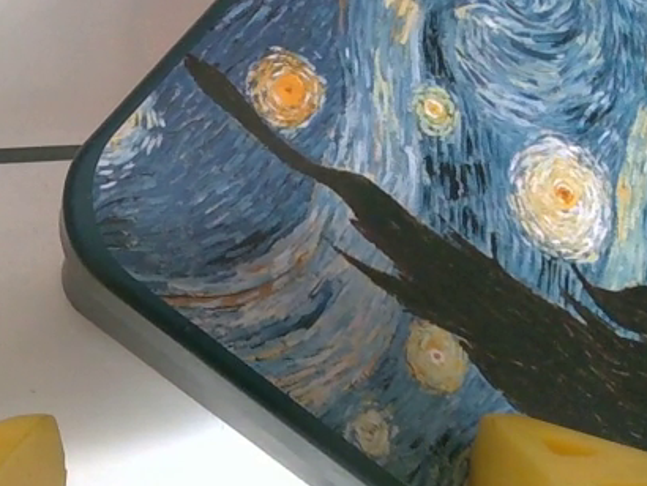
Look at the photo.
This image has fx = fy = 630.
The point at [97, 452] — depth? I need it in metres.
0.143 metres
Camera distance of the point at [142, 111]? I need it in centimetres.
8.6 centimetres
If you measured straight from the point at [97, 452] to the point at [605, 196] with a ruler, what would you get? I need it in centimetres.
12.2 centimetres
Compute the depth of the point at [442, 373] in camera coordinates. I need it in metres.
0.098 metres
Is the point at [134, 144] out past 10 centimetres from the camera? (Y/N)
N
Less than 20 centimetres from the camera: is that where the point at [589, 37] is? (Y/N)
Y
